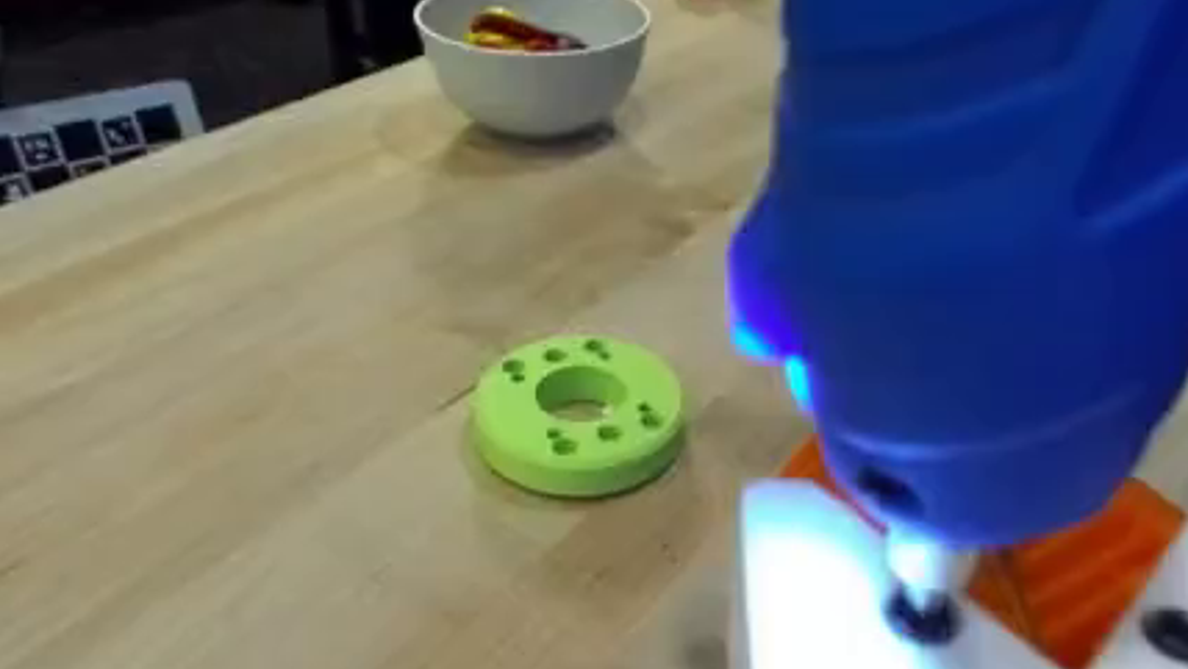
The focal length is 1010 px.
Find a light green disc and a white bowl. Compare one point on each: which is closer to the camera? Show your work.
Light green disc: pixel (575, 398), depth ≈ 44.1 cm
White bowl: pixel (550, 92), depth ≈ 61.6 cm
Depths: 44.1 < 61.6
Closer to the camera: light green disc
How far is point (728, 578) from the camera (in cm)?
37.5
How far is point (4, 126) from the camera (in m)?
1.341
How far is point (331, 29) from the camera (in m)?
2.797
